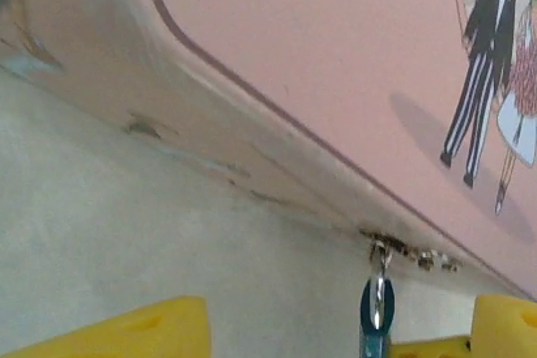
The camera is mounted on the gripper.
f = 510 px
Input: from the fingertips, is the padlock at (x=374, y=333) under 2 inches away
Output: no
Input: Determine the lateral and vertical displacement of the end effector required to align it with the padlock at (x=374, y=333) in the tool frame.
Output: right: 0.5 inches, down: 2.5 inches
